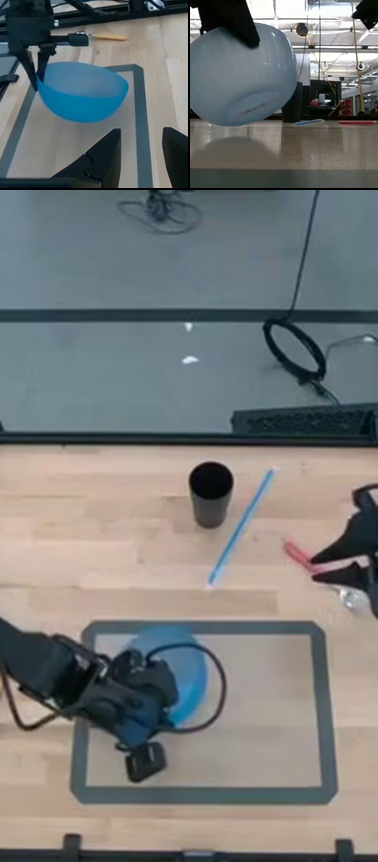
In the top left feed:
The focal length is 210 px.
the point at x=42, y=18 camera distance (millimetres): 328
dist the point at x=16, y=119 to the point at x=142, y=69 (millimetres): 319
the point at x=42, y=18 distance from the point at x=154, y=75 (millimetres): 279
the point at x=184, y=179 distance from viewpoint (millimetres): 73
